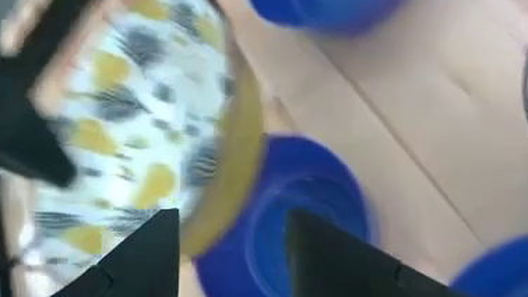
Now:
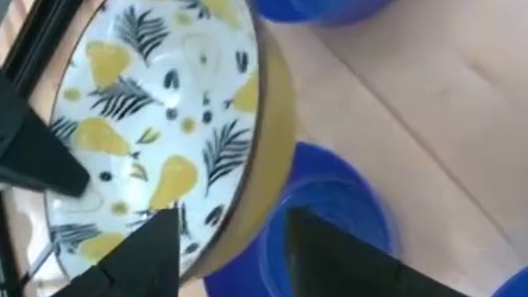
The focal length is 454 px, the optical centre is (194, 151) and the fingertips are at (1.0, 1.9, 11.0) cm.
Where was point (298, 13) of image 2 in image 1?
[299, 19]
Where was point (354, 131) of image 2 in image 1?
[342, 129]
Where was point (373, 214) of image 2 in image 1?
[356, 206]
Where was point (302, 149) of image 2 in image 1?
[296, 141]
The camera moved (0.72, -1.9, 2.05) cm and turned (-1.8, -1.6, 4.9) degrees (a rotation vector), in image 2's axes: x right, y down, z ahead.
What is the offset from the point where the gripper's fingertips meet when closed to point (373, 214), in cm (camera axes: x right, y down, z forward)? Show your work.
Same point in image 1: (356, 206)
Lens distortion: small
Corrected for the turn = (356, 206) rotated by (1.8, 1.6, -4.9) degrees = (373, 177)
Disparity in y = 177 - 214 = -37 px
Pixels from centre = 177 - 151 = 26 px
Depth = (focal length * move down - pixels from centre * move ahead) / disparity = (454 * (-1.9) - 26 * 2.05) / (-37) = (-862.6 - 53.3) / (-37) = -915.9 / (-37) = 24.8 cm
Right of the camera = (x - centre x) * depth / focal length = (373 - 194) * 24.8 / 454 = 9.8 cm
Down from the camera = (y - centre y) * depth / focal length = (214 - 151) * 24.8 / 454 = 3.4 cm
From the fingertips = (right, down, depth) - fingertips = (9.8, 3.4, 24.8) - (1.0, 1.9, 11.0) = (8.8, 1.5, 13.8) cm
Between the fingers? no
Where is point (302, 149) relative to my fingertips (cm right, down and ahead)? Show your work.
Same point in image 1: (296, 141)
Lens distortion: small
Corrected for the turn = (296, 141) rotated by (1.8, 1.6, -4.9) degrees = (308, 117)
Disparity in y = 117 - 149 = -32 px
Pixels from centre = 117 - 151 = -34 px
Depth = (focal length * move down - pixels from centre * move ahead) / disparity = (454 * (-1.9) - (-34) * 2.05) / (-32) = (-862.6 - (-69.7)) / (-32) = -792.9 / (-32) = 24.8 cm
Right of the camera = (x - centre x) * depth / focal length = (302 - 194) * 24.8 / 454 = 5.9 cm
Down from the camera = (y - centre y) * depth / focal length = (149 - 151) * 24.8 / 454 = -0.1 cm
From the fingertips = (right, down, depth) - fingertips = (5.9, -0.1, 24.8) - (1.0, 1.9, 11.0) = (4.9, -2.0, 13.8) cm
Between the fingers? no
